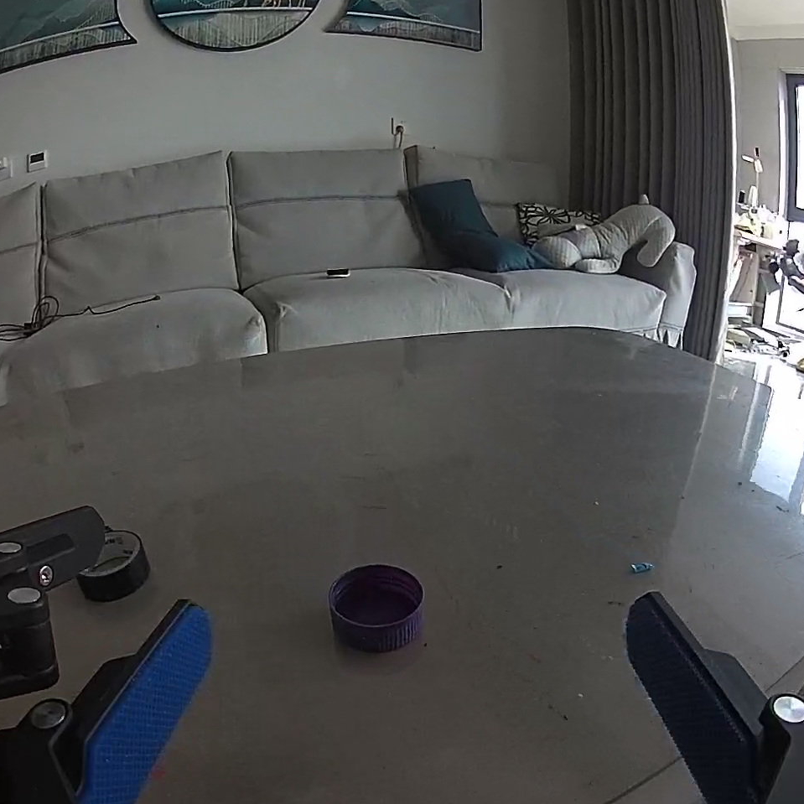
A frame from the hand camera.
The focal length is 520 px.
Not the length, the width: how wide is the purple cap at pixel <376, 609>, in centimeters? ~4.6 centimeters.
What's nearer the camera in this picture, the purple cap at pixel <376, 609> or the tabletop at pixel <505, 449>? The purple cap.
